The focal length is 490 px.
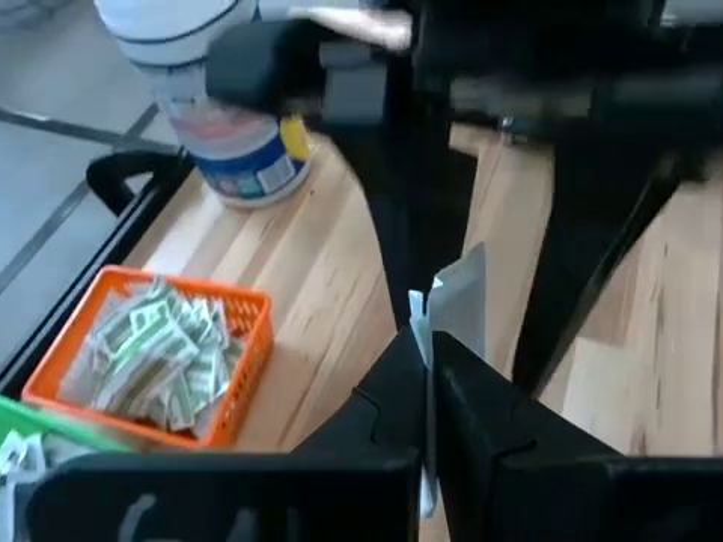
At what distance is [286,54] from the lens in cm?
13.5

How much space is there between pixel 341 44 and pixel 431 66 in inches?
1.09

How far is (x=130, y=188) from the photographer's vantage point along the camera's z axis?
531 millimetres

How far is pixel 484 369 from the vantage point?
0.083 meters

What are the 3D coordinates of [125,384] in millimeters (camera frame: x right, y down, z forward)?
(-162, 78, 341)

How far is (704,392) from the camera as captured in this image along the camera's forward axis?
31.0 centimetres

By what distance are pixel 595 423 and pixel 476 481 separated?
0.956ft

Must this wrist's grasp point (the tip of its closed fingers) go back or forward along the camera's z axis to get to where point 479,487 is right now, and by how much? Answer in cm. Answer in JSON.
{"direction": "back", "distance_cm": 4.2}

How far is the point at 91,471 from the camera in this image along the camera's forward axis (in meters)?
0.034

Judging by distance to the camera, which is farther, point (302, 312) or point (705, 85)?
point (302, 312)

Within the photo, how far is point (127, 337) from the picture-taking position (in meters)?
0.377

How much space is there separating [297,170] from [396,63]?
0.356m

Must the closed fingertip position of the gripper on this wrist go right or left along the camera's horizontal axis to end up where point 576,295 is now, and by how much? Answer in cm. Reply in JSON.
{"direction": "right", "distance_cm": 3.3}

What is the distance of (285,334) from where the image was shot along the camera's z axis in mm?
398

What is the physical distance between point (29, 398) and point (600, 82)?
15.32 inches

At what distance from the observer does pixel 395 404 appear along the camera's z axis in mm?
70

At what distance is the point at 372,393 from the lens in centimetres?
7.4

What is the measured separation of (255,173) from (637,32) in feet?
1.247

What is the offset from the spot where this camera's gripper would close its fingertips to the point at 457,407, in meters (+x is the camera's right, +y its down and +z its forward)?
(-0.001, 0.001, -0.034)

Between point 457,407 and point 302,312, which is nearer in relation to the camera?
point 457,407

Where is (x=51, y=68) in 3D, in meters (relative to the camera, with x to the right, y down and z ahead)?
(-1.551, -1.017, 2.516)

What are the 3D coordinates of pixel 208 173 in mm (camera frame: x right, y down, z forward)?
(-138, -88, 450)

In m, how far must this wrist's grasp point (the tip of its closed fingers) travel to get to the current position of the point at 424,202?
0.049

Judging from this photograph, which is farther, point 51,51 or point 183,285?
point 51,51

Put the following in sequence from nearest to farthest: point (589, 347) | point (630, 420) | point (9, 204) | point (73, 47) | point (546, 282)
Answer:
point (546, 282), point (630, 420), point (589, 347), point (9, 204), point (73, 47)

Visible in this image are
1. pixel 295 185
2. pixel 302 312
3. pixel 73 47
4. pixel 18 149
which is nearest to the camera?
pixel 302 312

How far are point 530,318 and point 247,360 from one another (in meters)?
0.254
